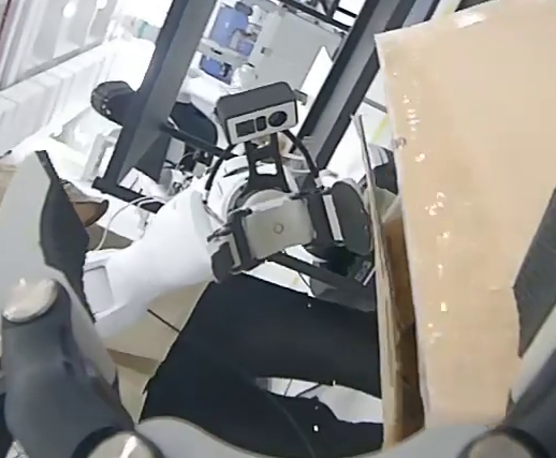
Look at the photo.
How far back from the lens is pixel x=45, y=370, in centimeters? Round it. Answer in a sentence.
Pixel x=45, y=370 lies at roughly 8 cm from the camera.

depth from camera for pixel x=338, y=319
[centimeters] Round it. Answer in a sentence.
The distance between the lens and pixel x=338, y=319 is 104 cm.

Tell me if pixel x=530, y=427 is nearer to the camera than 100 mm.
yes

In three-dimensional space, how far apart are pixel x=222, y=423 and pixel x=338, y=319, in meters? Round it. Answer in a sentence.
Between pixel x=222, y=423 and pixel x=338, y=319, the distance is 0.26 m.

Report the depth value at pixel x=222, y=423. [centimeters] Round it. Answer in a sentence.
The range from the camera to pixel x=222, y=423 is 95 cm.

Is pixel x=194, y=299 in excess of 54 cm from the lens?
yes

